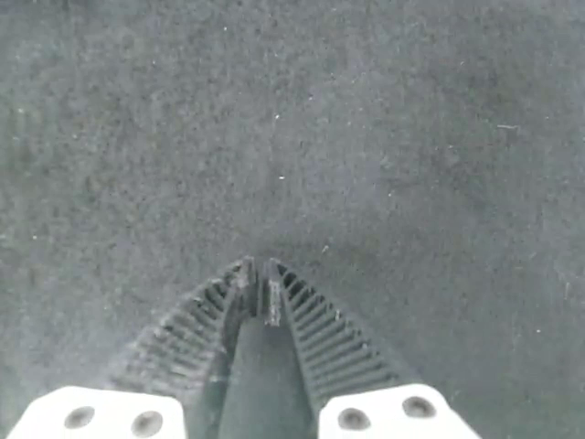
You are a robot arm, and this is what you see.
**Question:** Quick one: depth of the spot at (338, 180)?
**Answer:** Maybe 142 millimeters.

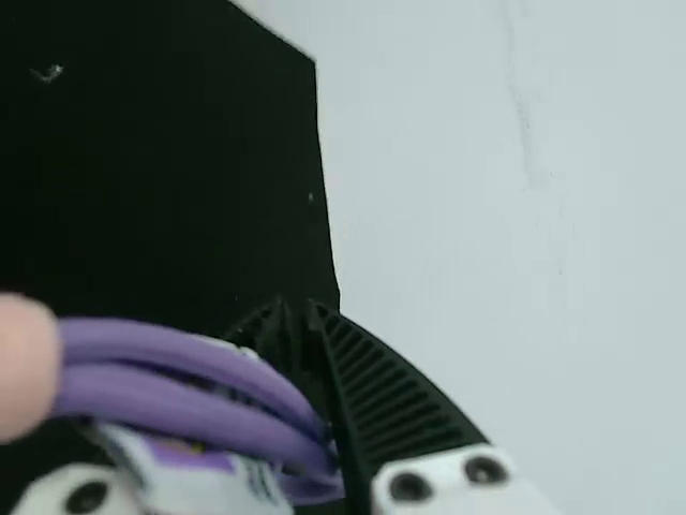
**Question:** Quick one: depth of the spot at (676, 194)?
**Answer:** Maybe 458 millimeters.

